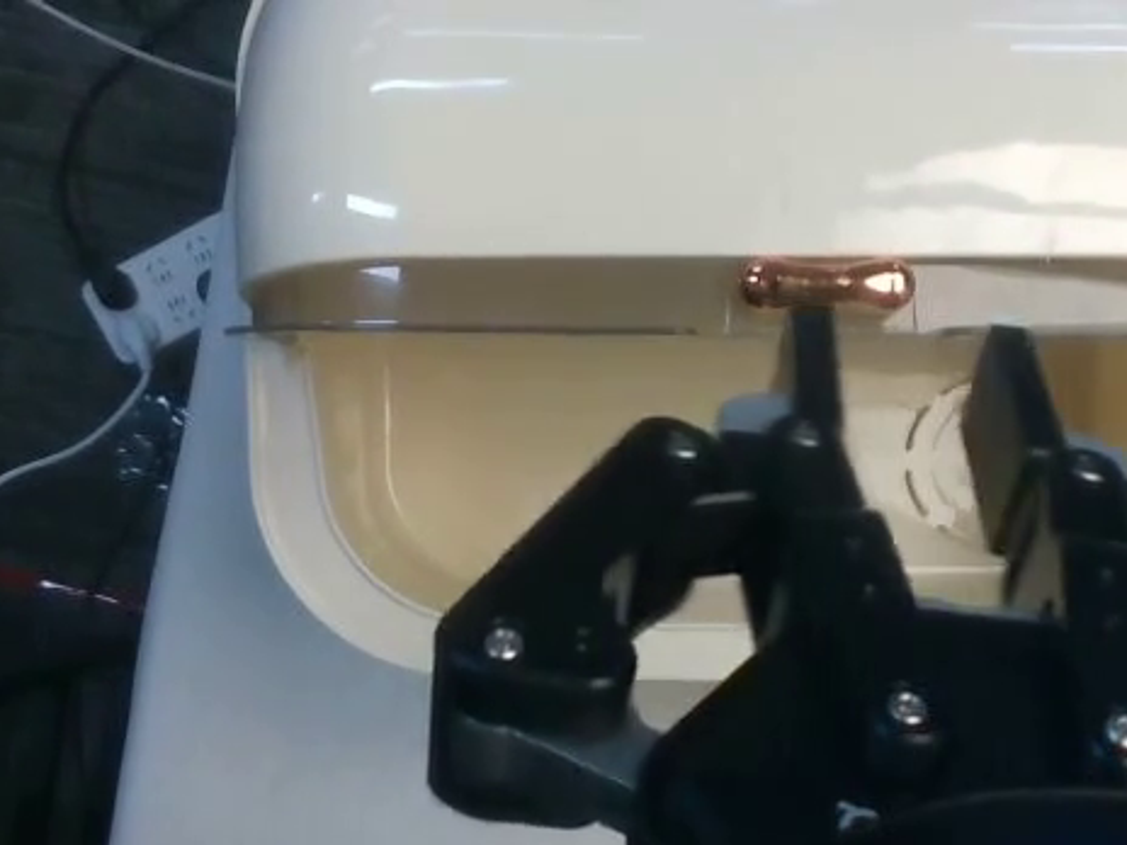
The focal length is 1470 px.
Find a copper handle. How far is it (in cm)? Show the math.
Location: (882, 285)
Endpoints: (741, 283), (914, 286)
Size in the image = √((914 − 741)² + (286 − 283)²) = 173 px
Real size ≈ 4.3 cm
Depth = focal length × real size ÷ size in the image = 1470 × 4.3 ÷ 173 = 36.5 cm
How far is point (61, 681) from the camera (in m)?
1.20
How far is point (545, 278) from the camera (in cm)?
37.6
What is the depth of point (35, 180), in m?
1.43
